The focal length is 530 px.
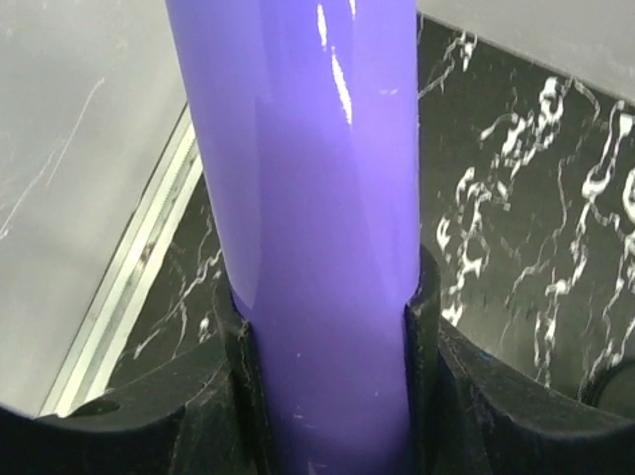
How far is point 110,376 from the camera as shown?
0.430 meters

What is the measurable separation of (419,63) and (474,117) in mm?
72

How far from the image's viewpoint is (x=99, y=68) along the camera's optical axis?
13.85 inches

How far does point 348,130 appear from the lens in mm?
84

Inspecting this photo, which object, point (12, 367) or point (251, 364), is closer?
point (251, 364)

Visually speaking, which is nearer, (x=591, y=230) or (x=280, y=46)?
(x=280, y=46)

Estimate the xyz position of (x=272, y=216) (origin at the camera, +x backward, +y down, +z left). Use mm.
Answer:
(-89, -4, 7)

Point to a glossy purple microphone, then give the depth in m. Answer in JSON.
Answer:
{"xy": [315, 192], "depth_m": 0.086}

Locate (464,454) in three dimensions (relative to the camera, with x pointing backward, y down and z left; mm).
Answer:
(-85, 36, -24)

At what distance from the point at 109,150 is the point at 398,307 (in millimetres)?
360

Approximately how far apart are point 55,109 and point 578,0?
0.396 metres

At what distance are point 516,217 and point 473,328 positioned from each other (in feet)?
0.357

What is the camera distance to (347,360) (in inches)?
3.80

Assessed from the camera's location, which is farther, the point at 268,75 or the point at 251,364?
the point at 251,364

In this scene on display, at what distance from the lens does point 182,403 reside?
7.7 centimetres

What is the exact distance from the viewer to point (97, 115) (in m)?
0.372

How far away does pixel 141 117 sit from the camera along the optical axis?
0.437 m

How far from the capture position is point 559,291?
0.455 meters
